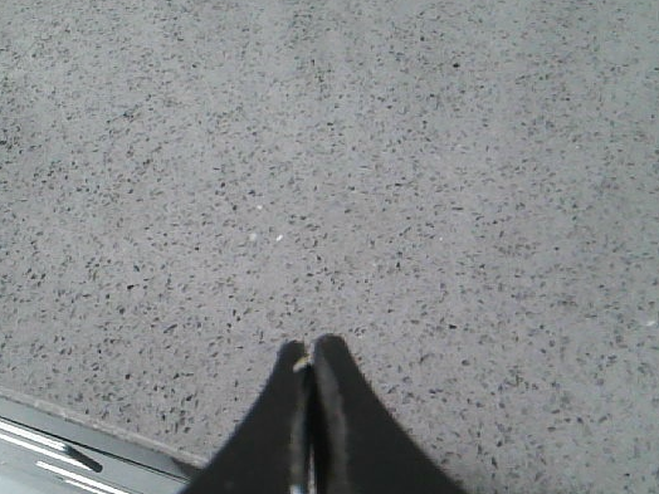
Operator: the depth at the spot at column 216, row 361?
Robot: 237 mm
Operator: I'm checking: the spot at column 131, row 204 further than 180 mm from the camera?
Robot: Yes
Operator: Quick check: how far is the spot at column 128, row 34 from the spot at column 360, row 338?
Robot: 231 mm
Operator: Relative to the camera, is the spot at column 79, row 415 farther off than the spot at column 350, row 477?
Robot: Yes
